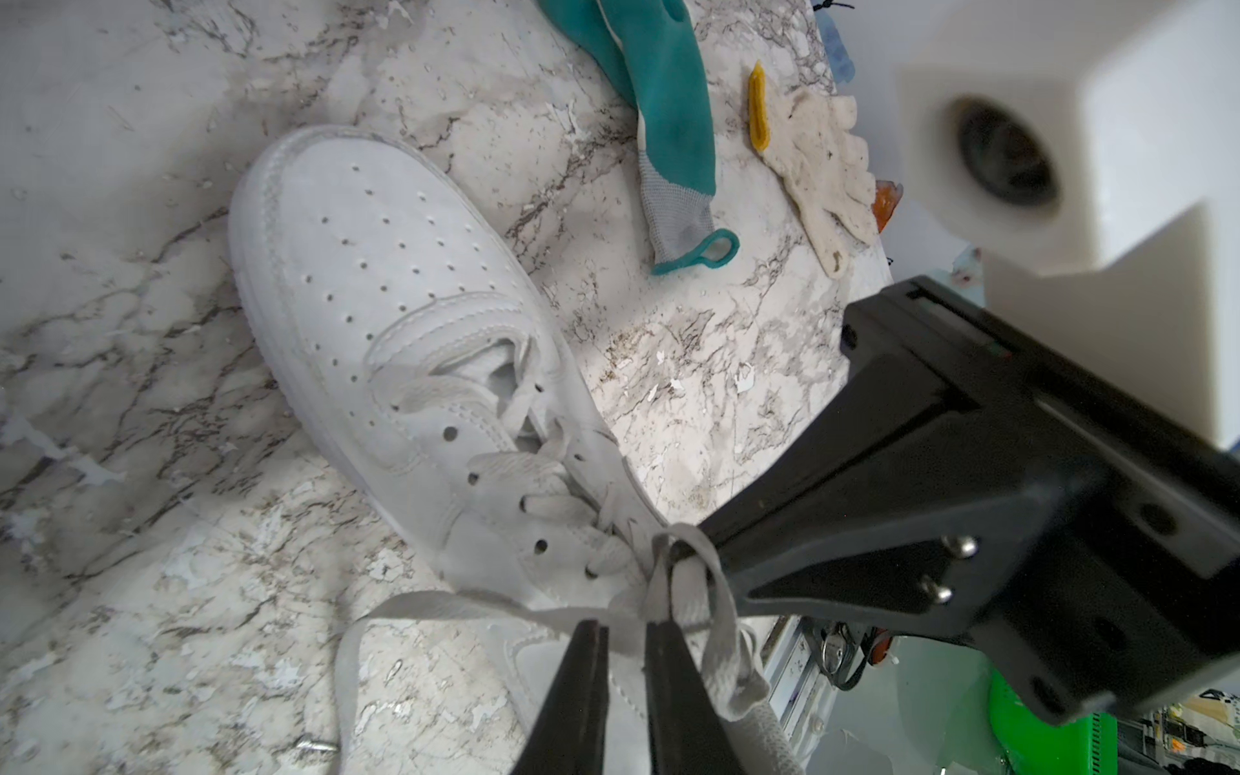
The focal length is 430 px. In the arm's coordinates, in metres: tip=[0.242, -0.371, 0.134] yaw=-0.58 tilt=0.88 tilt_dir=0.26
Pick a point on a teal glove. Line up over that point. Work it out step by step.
Teal glove: pixel (670, 102)
Going straight down, the gripper lands at: (564, 610)
Error right in the image ≈ 0.094 m
Error up in the image ≈ 0.223 m
Image right, in the arm's axes = (cos(yaw), sin(yaw)) = (cos(-0.58), sin(-0.58)) = (0.836, -0.548)
Image up, in the arm's axes = (-sin(yaw), cos(yaw)) = (0.548, 0.836)
Move = error right × image right + error up × image up = 0.094 × (0.836, -0.548) + 0.223 × (0.548, 0.836) = (0.201, 0.135) m
Target = tip + move = (0.242, -0.371) + (0.201, 0.135) = (0.443, -0.236) m
Length of the move = √(0.201² + 0.135²) = 0.242 m
Lined up to begin with (within 0.02 m)? 0.242 ≥ 0.02, so no
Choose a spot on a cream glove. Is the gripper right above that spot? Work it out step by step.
Cream glove: pixel (819, 161)
Going straight down, the gripper lands at: (564, 610)
Error right in the image ≈ 0.289 m
Error up in the image ≈ 0.281 m
Image right, in the arm's axes = (cos(yaw), sin(yaw)) = (cos(-0.58), sin(-0.58)) = (0.836, -0.548)
Image up, in the arm's axes = (-sin(yaw), cos(yaw)) = (0.548, 0.836)
Move = error right × image right + error up × image up = 0.289 × (0.836, -0.548) + 0.281 × (0.548, 0.836) = (0.396, 0.077) m
Target = tip + move = (0.242, -0.371) + (0.396, 0.077) = (0.638, -0.294) m
Length of the move = √(0.396² + 0.077²) = 0.403 m
Lined up (within 0.02 m)? 0.403 ≥ 0.02, so no
